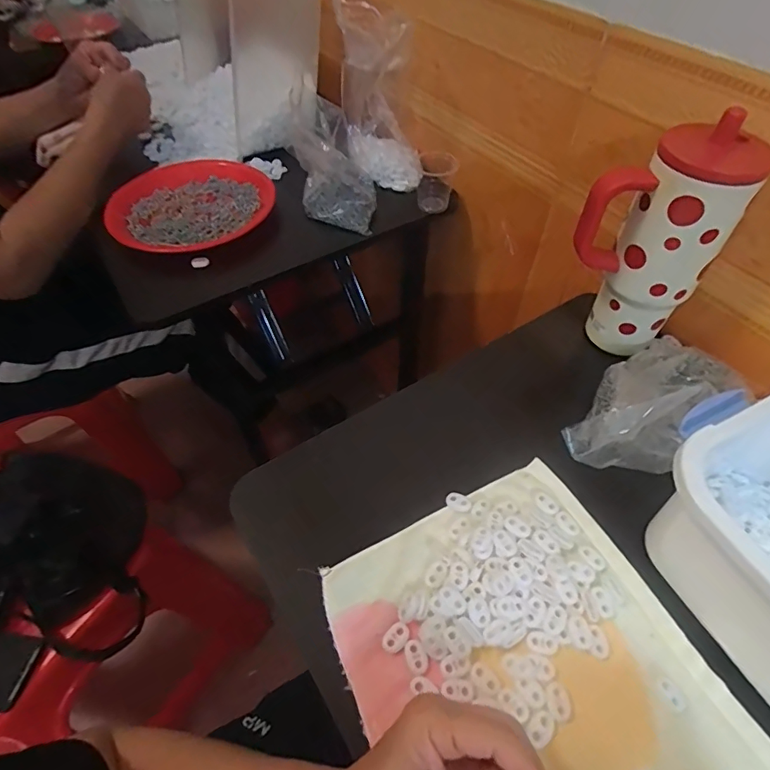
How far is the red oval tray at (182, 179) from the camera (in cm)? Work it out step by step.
Opposite edges: (103, 221), (276, 191)
True size ≈ 26.1 cm
Size in the image = √((276 - 103)² + (221 - 191)²) = 176 px
Focal length ≈ 480 px
Distance = focal length · true size / size in the image = 480 · 26.1 / 176 = 71.2 cm
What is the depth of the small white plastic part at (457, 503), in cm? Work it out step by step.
Opposite edges: (446, 497), (472, 507)
True size ≈ 2.4 cm
Size in the image = √((472 - 446)² + (507 - 497)²) = 28 px
Distance = focal length · true size / size in the image = 480 · 2.4 / 28 = 41.1 cm
